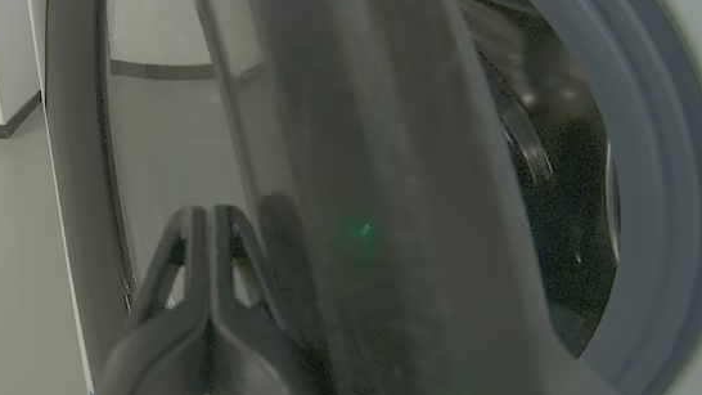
Find the depth of pixel <697, 79>. Answer: 8.6 inches or so.
In this image, is pixel <625, 345> over 15 inches away from the camera? Yes or no? Answer: No
Report the depth value at pixel <610, 219>. Answer: 9.9 inches.
Depth to pixel <633, 70>, please. Answer: It's about 8.8 inches away.
Camera-to-pixel <652, 292> range? Answer: I'd estimate 10.0 inches.
